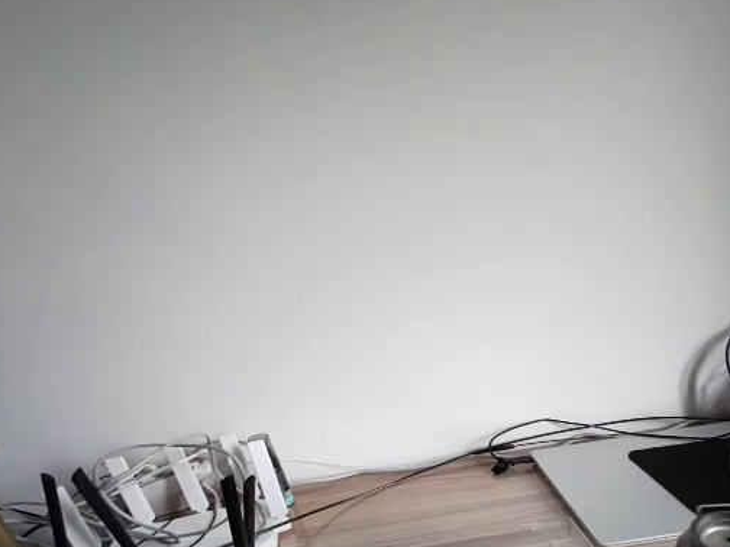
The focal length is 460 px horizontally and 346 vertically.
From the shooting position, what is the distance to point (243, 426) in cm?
78.8

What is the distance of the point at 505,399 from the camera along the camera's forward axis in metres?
0.717

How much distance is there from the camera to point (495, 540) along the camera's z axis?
0.459 metres

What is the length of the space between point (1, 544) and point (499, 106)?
1.056 meters

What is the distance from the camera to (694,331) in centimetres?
71.3

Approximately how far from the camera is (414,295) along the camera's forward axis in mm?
757

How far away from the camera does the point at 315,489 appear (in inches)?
27.03

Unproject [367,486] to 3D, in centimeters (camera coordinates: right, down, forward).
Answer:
(0.1, 45.8, 66.6)

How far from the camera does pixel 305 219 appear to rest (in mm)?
765

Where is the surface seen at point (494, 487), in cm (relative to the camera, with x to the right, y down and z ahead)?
(19.1, 41.7, 58.9)

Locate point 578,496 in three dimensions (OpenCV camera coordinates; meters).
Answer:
(0.282, 0.386, 0.512)

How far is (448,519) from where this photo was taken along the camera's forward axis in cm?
51.6

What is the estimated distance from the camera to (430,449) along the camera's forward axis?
693 mm
